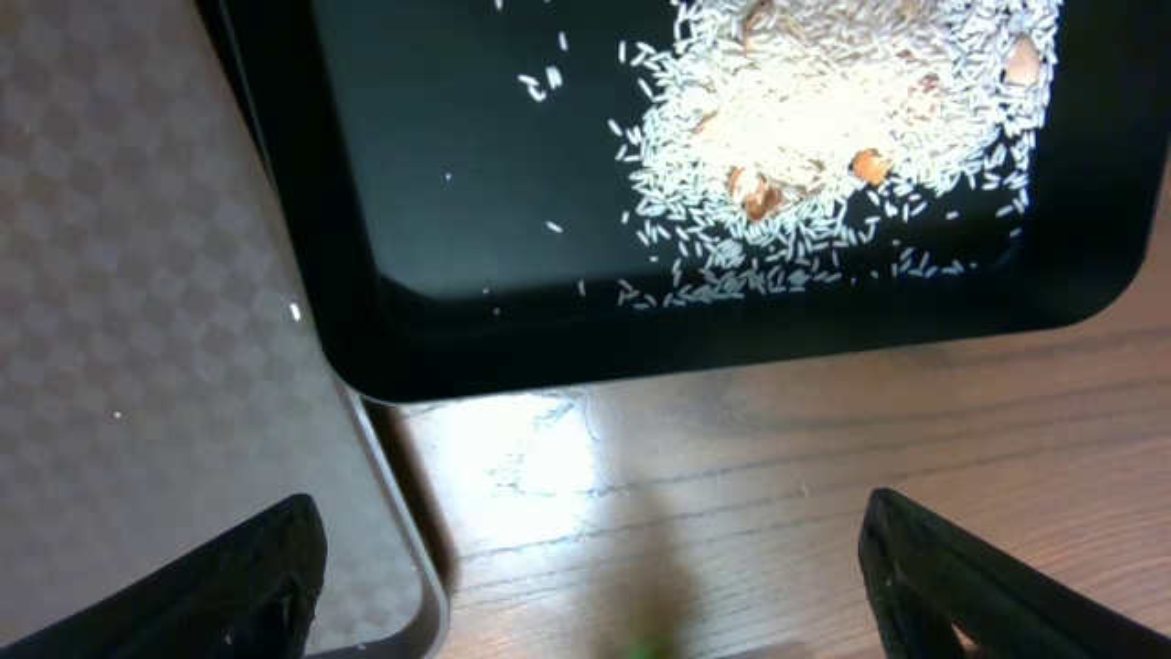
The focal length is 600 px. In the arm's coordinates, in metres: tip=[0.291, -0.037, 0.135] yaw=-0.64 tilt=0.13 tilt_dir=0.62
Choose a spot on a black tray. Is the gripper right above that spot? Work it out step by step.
Black tray: pixel (388, 118)
Spot straight below the gripper: (567, 303)
Offset right in the image ~ -0.064 m
Offset up in the image ~ 0.069 m
Image right, in the arm's axes = (cos(yaw), sin(yaw)) = (cos(-0.64), sin(-0.64)) = (0.802, -0.597)
Image up, in the arm's axes = (-sin(yaw), cos(yaw)) = (0.597, 0.802)
Move = offset right * image right + offset up * image up = -0.064 * (0.802, -0.597) + 0.069 * (0.597, 0.802) = (-0.010, 0.094) m
Goal = tip + move = (0.291, -0.037) + (-0.010, 0.094) = (0.281, 0.057) m
Distance to move = sqrt((-0.010)**2 + 0.094**2) = 0.095 m
Lined up (within 0.02 m)? 0.095 >= 0.02, so no
